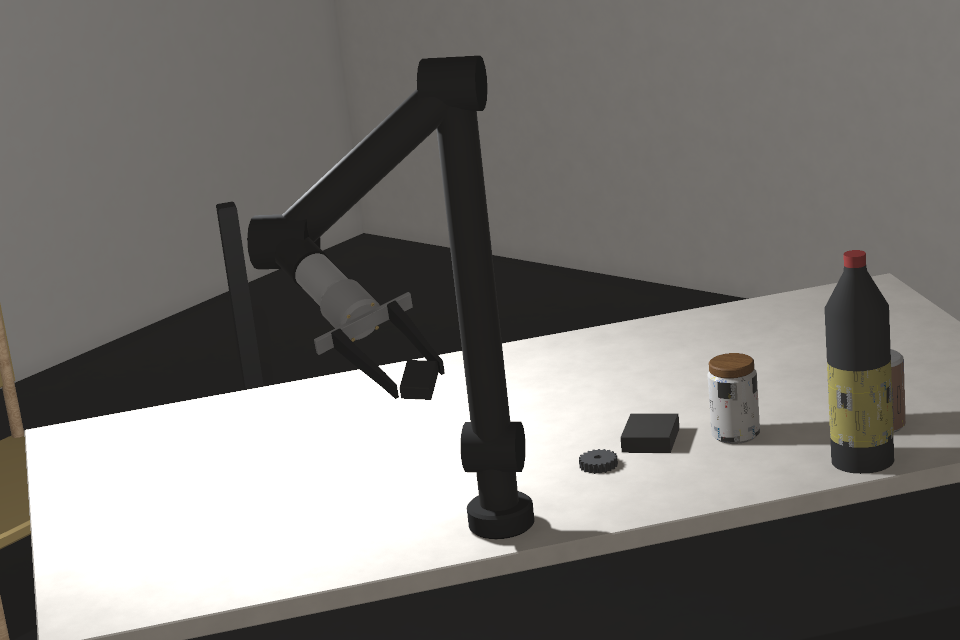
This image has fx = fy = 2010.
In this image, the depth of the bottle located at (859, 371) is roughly 276 cm.
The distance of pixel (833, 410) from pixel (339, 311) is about 78 cm.
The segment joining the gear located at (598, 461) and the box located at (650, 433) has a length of 10 cm.
